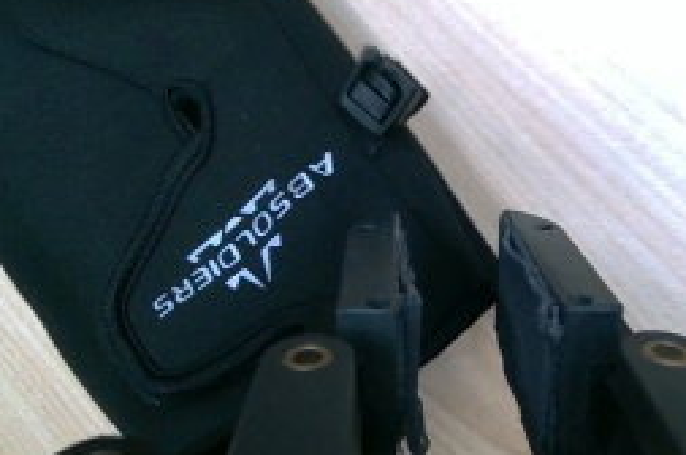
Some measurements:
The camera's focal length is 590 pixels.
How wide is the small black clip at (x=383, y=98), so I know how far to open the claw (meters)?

0.017 meters

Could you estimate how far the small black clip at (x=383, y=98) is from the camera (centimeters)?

13.3 centimeters

